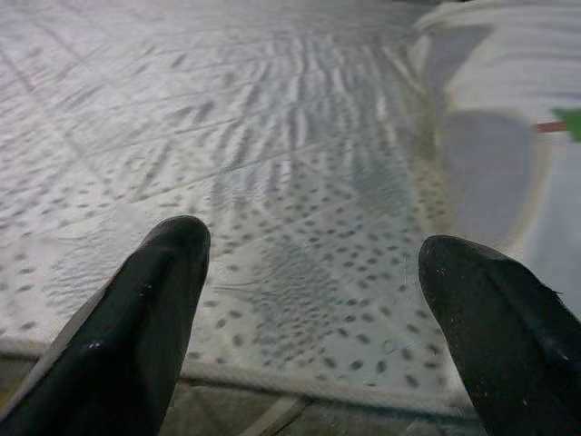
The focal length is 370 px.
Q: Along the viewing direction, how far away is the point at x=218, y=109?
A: approx. 0.496 m
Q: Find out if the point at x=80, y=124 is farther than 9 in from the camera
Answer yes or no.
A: yes
